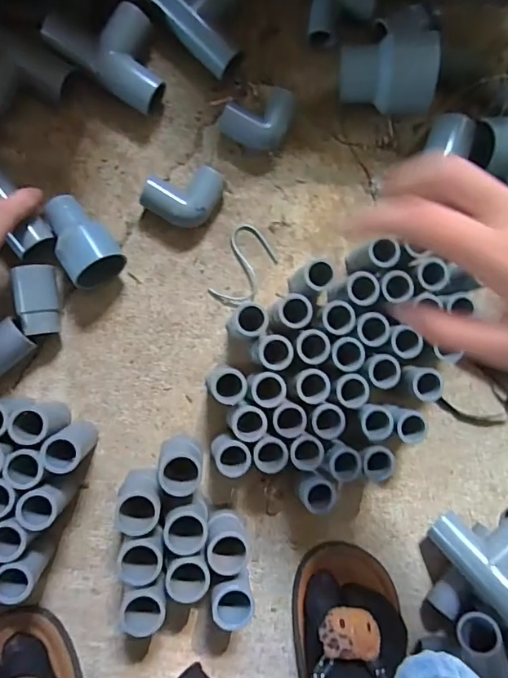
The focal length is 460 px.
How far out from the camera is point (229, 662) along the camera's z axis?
0.418 meters

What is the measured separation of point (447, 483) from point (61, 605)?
1.209ft

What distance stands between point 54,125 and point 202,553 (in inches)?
15.06

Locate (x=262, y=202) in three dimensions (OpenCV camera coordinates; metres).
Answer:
(0.008, -0.128, 0.431)

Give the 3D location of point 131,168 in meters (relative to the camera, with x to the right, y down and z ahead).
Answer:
(-0.111, -0.155, 0.421)

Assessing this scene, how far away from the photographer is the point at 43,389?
1.315 ft

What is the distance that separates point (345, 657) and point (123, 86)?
0.503m

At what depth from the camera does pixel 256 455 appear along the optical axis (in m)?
0.372

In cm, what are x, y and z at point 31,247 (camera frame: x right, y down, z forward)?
(-18.3, -7.5, 38.0)

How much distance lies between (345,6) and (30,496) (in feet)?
1.654

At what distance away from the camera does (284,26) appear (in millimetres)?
431

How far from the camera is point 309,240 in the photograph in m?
0.438

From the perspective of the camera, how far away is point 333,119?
0.445 m

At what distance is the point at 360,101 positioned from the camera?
42.6cm

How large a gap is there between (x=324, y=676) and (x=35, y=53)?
573 millimetres

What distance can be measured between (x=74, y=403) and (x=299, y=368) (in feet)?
0.651

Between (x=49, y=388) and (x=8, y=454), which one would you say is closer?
(x=8, y=454)

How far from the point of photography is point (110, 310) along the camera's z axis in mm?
411

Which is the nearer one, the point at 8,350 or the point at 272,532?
the point at 8,350

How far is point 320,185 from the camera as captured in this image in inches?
17.27

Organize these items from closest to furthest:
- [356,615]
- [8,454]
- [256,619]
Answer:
[8,454], [356,615], [256,619]

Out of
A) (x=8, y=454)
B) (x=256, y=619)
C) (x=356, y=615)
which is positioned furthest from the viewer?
(x=256, y=619)

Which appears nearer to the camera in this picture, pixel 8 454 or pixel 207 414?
pixel 8 454
